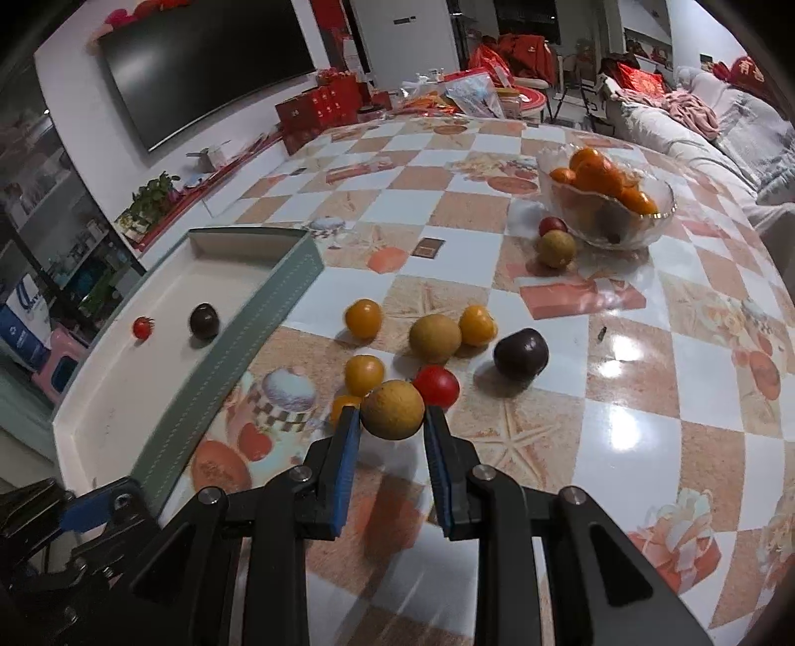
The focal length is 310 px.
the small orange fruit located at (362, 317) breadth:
2.1 cm
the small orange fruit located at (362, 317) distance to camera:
17.1 cm
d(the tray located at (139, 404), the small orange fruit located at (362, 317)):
20.1 cm
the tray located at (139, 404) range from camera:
18.3 cm
